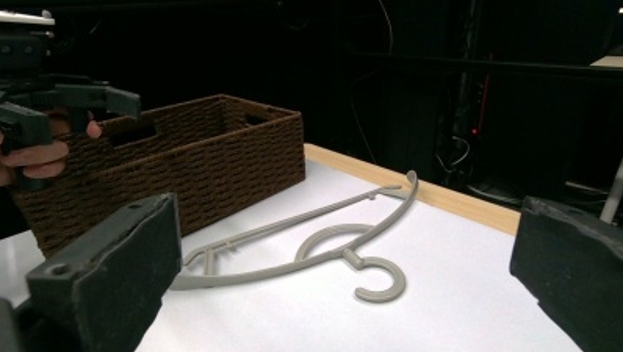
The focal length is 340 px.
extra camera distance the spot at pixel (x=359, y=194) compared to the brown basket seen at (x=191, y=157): 0.11 metres
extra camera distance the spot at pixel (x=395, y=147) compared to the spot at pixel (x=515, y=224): 1.24 metres
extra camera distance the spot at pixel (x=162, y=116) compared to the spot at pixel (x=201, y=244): 0.19 metres
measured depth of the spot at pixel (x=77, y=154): 0.56 metres
